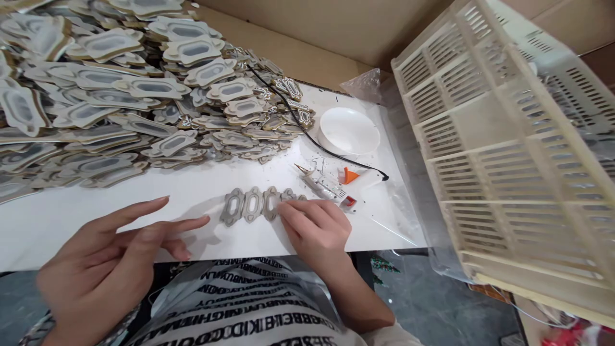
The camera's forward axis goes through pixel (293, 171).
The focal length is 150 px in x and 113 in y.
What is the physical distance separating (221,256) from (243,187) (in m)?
0.111

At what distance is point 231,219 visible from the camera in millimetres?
187

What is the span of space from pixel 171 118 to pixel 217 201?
142 millimetres

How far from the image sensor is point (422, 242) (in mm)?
273

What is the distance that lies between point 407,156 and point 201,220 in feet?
1.323

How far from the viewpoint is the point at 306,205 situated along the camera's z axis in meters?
0.169

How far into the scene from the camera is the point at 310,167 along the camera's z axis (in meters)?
0.257

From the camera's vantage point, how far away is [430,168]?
262 millimetres

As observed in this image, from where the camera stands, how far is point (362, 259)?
0.367 m

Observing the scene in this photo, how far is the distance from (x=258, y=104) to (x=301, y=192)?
0.172 m

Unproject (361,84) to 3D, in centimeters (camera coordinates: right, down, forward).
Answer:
(15.8, -26.8, 35.0)

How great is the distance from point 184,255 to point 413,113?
0.446 meters

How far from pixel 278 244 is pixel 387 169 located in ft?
0.891

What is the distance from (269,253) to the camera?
0.196 metres

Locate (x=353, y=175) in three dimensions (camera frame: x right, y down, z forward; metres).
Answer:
(0.101, 0.009, 0.256)

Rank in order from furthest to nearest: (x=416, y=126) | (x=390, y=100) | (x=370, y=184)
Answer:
(x=390, y=100) → (x=416, y=126) → (x=370, y=184)

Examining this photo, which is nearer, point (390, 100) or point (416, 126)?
point (416, 126)

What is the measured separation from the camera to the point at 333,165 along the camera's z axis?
27.4 cm

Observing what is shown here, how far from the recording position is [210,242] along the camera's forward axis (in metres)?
0.182

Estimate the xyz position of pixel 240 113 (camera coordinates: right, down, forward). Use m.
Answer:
(-0.062, -0.090, 0.176)

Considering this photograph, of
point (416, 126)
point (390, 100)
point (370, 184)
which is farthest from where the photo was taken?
point (390, 100)
